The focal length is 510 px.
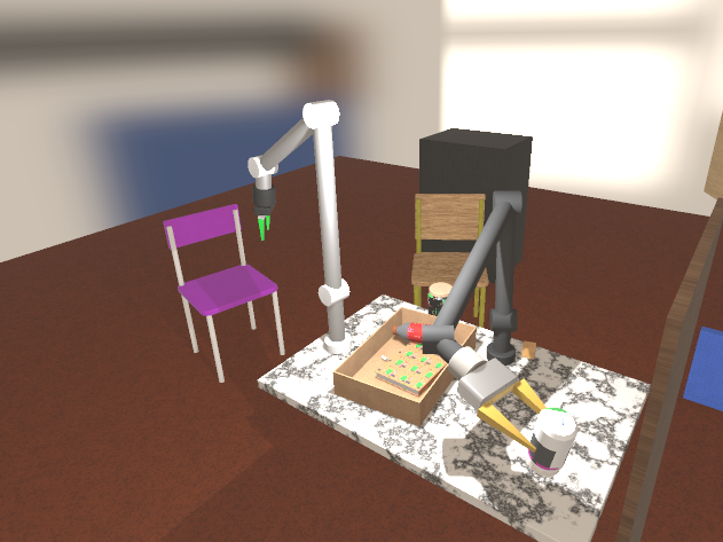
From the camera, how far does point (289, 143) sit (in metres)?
1.404

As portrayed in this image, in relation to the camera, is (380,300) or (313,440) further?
(313,440)

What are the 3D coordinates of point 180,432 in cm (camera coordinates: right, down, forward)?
(-87.8, 78.7, 259.4)

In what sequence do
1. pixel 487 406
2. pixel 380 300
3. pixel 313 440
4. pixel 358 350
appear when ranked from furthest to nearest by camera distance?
pixel 313 440 → pixel 380 300 → pixel 358 350 → pixel 487 406

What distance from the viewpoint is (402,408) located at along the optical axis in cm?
128.9

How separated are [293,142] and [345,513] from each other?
1.517m

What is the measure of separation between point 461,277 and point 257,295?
1.838 m

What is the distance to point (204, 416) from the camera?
2685 millimetres

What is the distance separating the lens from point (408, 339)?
1555mm

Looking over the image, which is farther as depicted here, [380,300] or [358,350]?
[380,300]

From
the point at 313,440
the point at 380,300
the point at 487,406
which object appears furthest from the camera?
the point at 313,440

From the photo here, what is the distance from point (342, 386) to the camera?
1.384 metres

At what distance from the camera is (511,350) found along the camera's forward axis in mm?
1483

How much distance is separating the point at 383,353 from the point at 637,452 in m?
0.856

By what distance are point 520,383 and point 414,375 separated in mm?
441

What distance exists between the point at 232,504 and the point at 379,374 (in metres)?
1.170

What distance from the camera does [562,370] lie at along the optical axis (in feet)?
4.721

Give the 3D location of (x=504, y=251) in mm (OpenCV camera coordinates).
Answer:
(396, -53, 1384)

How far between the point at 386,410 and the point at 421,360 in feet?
0.708

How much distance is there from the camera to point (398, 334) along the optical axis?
1.583 m

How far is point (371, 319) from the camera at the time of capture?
5.730 ft

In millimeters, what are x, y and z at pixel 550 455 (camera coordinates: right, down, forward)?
(336, 328, 899)

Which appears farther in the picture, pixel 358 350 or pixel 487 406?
pixel 358 350
